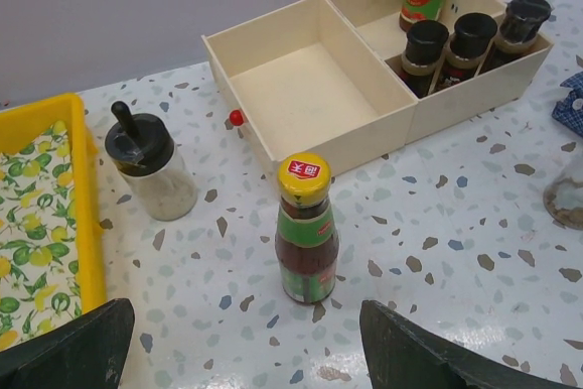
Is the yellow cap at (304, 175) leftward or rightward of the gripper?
right
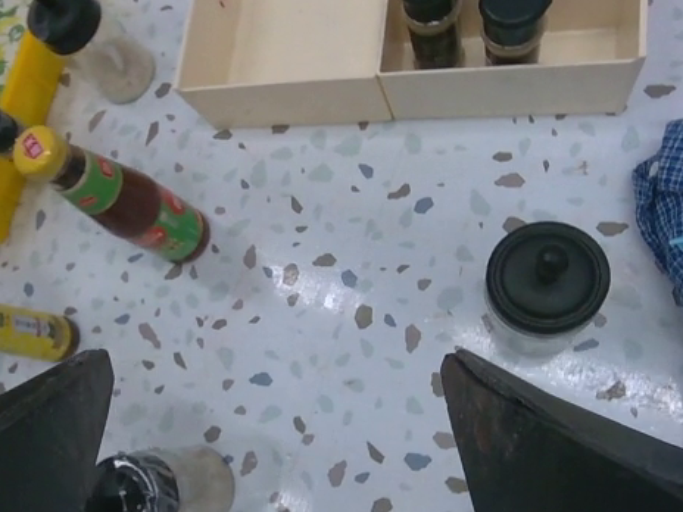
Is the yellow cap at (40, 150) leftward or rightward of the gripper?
left
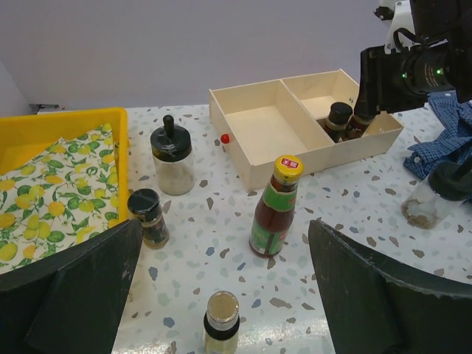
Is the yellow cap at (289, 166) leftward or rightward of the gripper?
right
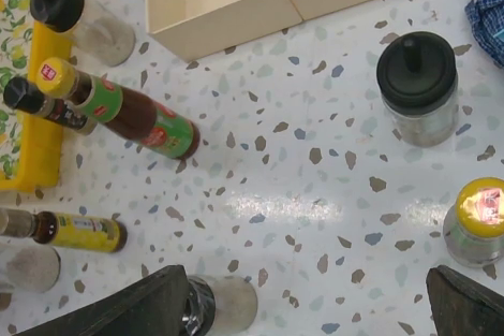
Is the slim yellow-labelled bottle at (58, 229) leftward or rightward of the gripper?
left
